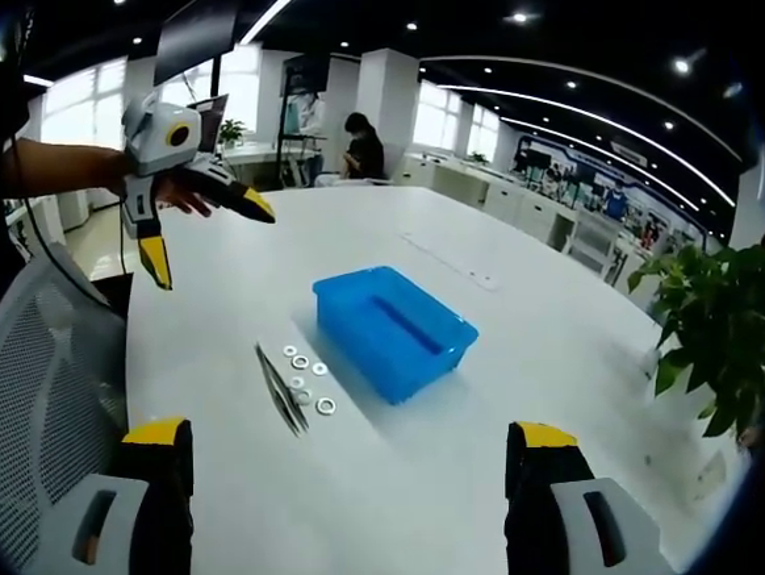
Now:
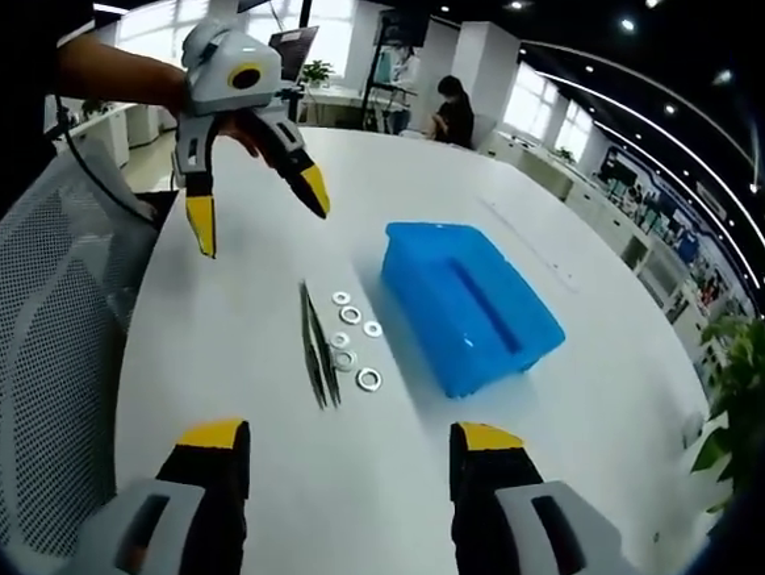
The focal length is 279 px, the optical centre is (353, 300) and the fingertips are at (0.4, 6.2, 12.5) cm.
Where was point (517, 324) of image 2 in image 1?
[437, 335]
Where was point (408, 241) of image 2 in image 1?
[332, 293]
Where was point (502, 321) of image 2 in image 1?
[425, 336]
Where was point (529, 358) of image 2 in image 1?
[452, 359]
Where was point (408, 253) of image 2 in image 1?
[334, 303]
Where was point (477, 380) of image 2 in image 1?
[411, 387]
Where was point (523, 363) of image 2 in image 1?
[450, 363]
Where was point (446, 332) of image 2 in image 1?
[376, 357]
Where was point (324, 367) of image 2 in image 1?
[290, 405]
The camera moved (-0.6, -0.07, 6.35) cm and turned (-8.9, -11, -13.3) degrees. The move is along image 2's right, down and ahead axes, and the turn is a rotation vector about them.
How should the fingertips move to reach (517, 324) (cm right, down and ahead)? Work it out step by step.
Same point in image 1: (437, 335)
Lens distortion: too large to triangulate
Depth ≈ 24.7 cm
Right of the camera ≈ 16.5 cm
Down from the camera ≈ 2.4 cm
Offset = (right, down, depth) - fingertips = (16.5, 2.4, 24.7) - (0.4, 6.2, 12.5) = (16.1, -3.8, 12.2) cm
Between the fingers? no
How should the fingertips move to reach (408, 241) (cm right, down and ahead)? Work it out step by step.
Same point in image 1: (332, 293)
Lens distortion: too large to triangulate
Depth ≈ 27.8 cm
Right of the camera ≈ 5.6 cm
Down from the camera ≈ -6.1 cm
Offset = (right, down, depth) - fingertips = (5.6, -6.1, 27.8) - (0.4, 6.2, 12.5) = (5.2, -12.3, 15.3) cm
Between the fingers? no
